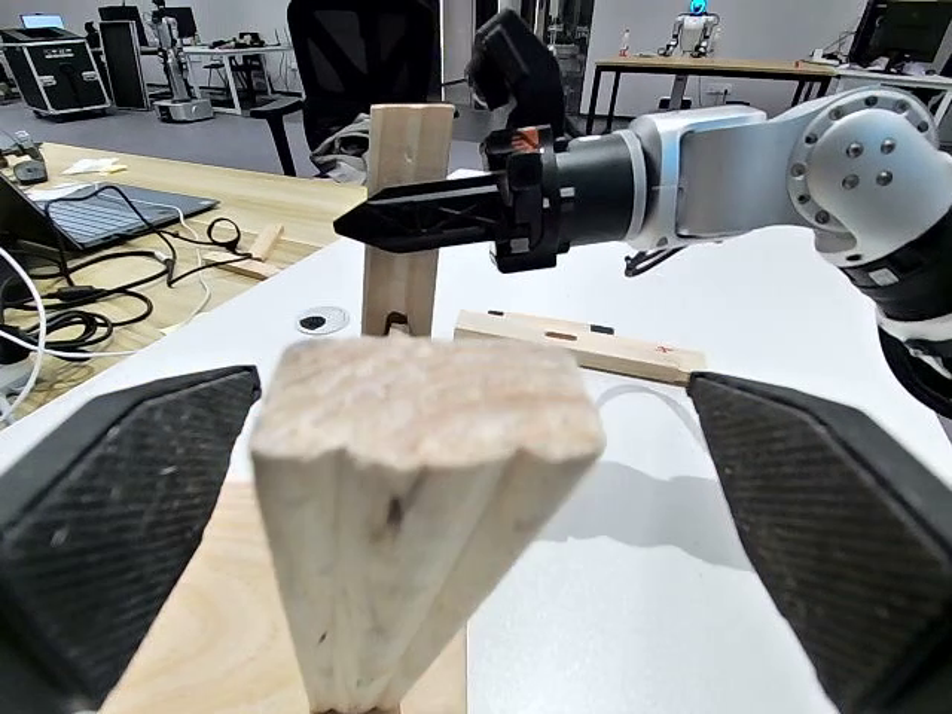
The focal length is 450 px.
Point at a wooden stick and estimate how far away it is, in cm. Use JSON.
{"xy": [414, 460], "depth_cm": 6.1}
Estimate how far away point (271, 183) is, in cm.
92.7
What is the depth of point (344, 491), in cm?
6.5
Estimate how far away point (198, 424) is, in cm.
7.2
